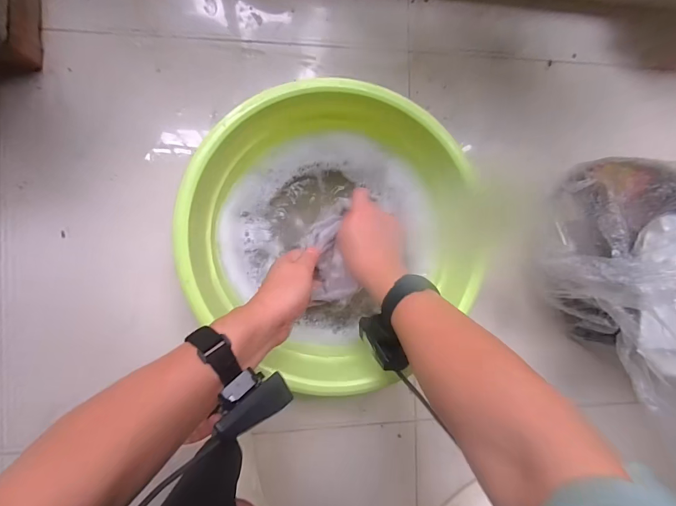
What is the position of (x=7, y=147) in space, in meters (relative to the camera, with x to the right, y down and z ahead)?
(-0.454, -0.146, 0.488)

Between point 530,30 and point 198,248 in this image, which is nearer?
point 198,248

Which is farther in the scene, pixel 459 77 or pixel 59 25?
pixel 459 77

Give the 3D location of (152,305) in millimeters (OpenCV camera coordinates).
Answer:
(-279, 78, 538)

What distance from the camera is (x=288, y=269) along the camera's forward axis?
0.39 meters

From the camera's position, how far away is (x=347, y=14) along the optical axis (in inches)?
21.79

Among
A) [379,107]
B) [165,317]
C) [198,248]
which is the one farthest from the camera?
[165,317]

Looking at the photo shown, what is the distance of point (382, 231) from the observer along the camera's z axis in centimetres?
44.0

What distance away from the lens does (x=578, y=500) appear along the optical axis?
0.20 m

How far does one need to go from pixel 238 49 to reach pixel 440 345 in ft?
1.67

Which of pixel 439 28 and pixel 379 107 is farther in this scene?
pixel 439 28

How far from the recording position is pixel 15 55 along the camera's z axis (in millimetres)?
454

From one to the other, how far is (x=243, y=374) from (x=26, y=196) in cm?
43.8

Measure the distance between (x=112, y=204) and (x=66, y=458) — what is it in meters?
0.38

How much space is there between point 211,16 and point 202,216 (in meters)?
0.31

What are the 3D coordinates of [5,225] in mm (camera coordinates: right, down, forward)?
(-454, -38, 486)

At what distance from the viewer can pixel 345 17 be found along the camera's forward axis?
21.81 inches

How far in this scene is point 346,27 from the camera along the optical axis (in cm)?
55.8

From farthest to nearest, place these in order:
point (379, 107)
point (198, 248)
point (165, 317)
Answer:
1. point (165, 317)
2. point (379, 107)
3. point (198, 248)

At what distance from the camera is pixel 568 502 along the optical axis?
0.675ft

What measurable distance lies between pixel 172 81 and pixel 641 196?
27.02 inches

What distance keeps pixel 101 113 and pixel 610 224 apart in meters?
0.72

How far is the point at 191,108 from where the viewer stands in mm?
540
